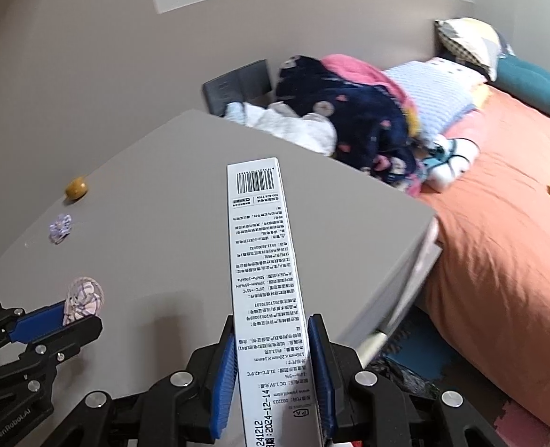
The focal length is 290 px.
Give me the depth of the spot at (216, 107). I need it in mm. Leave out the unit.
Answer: 575
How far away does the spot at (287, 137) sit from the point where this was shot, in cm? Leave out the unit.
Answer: 44.5
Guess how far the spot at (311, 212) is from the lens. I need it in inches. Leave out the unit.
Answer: 11.5
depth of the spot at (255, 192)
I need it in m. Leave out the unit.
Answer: 0.134
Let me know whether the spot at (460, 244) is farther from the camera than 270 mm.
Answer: yes
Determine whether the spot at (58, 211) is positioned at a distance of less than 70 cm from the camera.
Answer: yes
